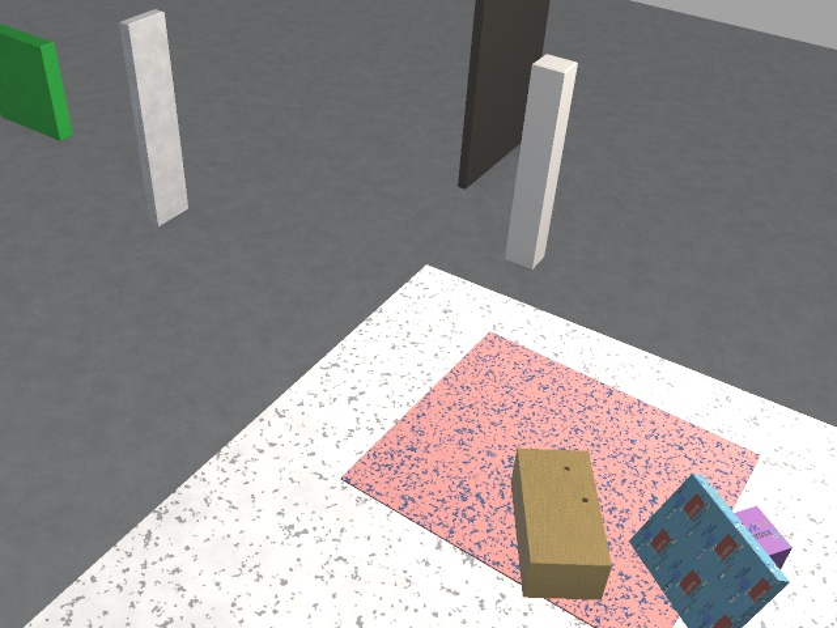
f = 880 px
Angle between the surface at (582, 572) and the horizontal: 90 deg
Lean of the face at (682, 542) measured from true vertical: 32 deg
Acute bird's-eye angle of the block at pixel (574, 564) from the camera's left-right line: 90 deg
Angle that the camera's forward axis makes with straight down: 52 deg
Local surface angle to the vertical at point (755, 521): 90 deg
